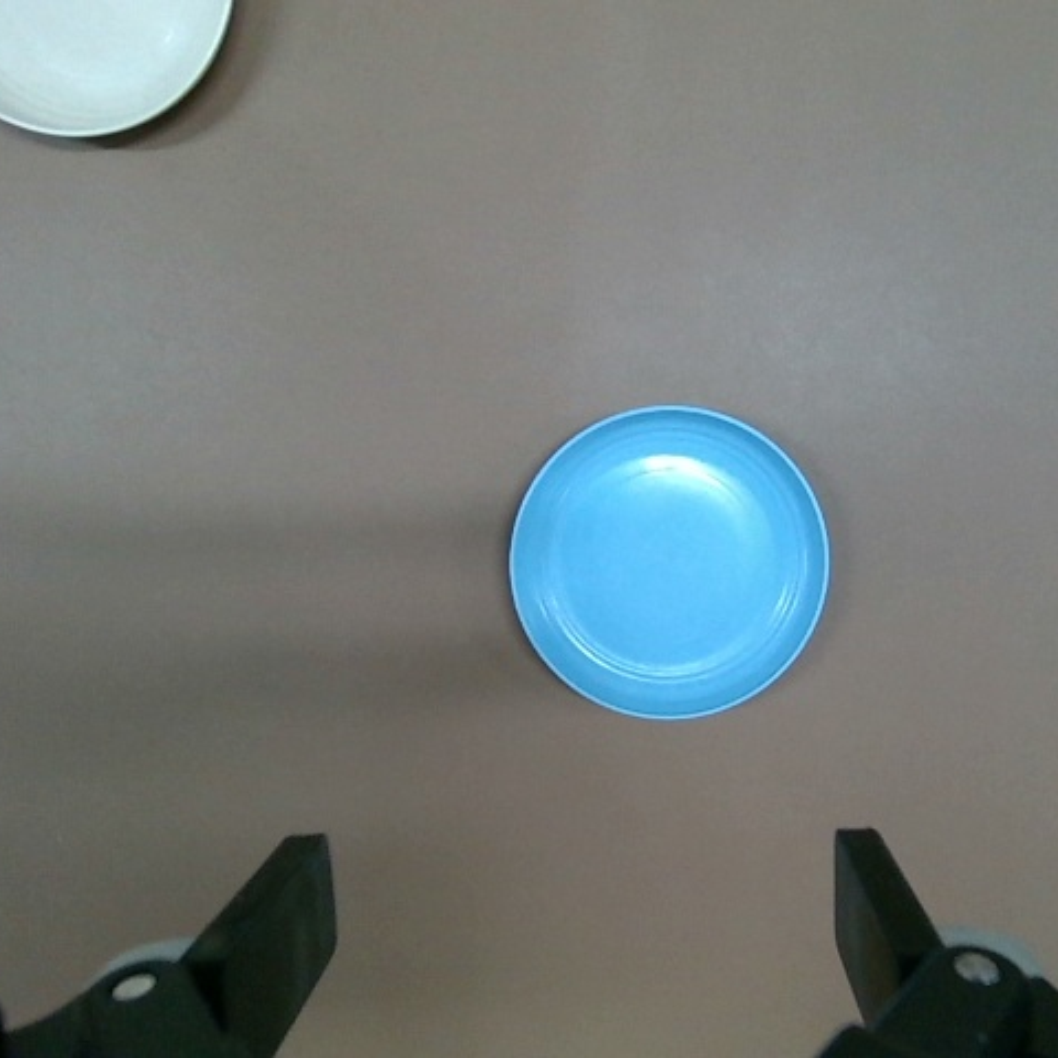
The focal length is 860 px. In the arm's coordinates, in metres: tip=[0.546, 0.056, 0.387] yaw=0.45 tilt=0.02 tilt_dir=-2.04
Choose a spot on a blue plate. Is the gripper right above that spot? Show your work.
Blue plate: pixel (668, 549)
Going straight down, the gripper lands at: (630, 548)
Offset right in the image ≈ 0.024 m
Offset up in the image ≈ -0.001 m
Image right, in the arm's axes = (cos(yaw), sin(yaw)) = (cos(0.45), sin(0.45)) = (0.900, 0.435)
Image up, in the arm's axes = (-sin(yaw), cos(yaw)) = (-0.435, 0.900)
Move = offset right × image right + offset up × image up = 0.024 × (0.900, 0.435) + (-0.001) × (-0.435, 0.900) = (0.022, 0.010) m
Goal = tip + move = (0.546, 0.056) + (0.022, 0.010) = (0.568, 0.066) m
Distance to move = √(0.022² + 0.010²) = 0.024 m
Lined up (within 0.02 m)? 0.024 ≥ 0.02, so no
